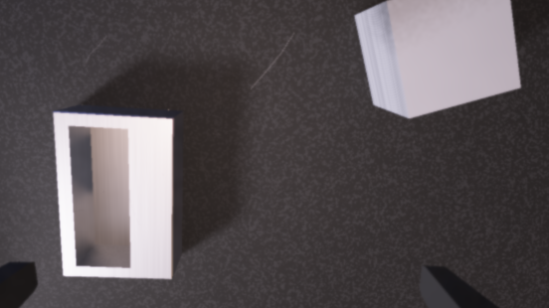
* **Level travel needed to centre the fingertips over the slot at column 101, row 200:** 0.06 m
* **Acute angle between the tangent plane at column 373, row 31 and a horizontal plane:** 90°
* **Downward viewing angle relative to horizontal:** 75°
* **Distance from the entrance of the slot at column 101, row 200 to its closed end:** 0.02 m
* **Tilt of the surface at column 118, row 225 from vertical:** 90°
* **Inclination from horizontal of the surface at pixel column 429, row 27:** 0°
